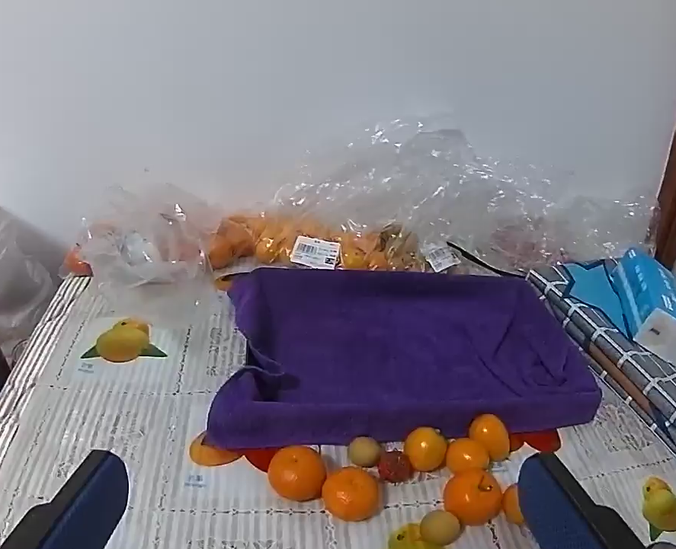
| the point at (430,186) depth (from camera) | 63.2 centimetres |
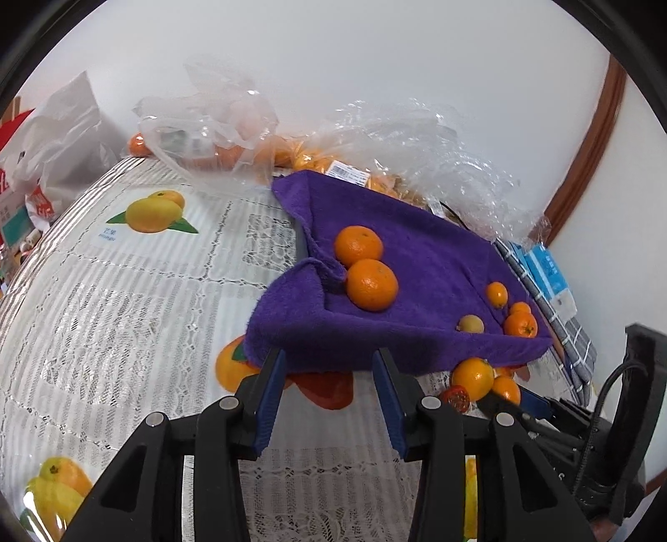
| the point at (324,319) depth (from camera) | 12.9 centimetres |
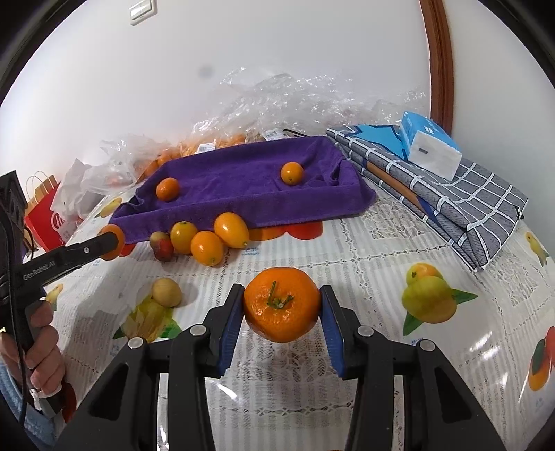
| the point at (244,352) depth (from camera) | 13.0 centimetres |
